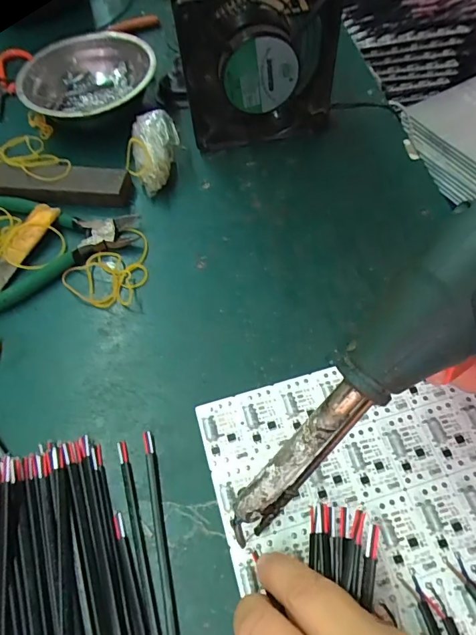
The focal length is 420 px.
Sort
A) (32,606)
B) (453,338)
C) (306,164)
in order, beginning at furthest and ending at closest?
(306,164) > (32,606) > (453,338)

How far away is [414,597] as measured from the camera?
0.204 metres

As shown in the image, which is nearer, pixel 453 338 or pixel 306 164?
pixel 453 338

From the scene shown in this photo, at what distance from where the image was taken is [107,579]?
0.209m

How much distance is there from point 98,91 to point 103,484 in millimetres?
378

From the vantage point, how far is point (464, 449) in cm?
23.8

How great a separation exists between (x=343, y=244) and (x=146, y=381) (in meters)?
0.176

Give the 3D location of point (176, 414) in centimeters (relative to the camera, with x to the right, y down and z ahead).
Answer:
(-3.8, 6.0, 25.5)

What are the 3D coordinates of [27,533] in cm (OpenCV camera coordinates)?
(-10.5, 10.7, 20.7)

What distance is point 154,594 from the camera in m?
0.210

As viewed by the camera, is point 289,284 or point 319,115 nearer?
point 289,284

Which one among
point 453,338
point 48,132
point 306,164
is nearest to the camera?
point 453,338

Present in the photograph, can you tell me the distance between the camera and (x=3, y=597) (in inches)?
7.41

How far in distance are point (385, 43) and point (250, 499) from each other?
2.689 feet

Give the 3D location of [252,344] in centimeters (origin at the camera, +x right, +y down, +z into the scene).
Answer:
(1.0, 1.8, 27.9)

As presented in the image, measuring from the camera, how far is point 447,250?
0.503 feet

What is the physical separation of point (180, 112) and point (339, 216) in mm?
206

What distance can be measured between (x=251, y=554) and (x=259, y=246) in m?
0.205

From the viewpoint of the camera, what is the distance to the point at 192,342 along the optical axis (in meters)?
0.284

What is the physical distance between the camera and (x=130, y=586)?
21.0 centimetres

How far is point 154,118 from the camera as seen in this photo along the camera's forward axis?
0.358 m

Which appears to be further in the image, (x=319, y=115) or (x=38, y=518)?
(x=319, y=115)

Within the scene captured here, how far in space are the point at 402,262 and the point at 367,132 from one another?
145 mm
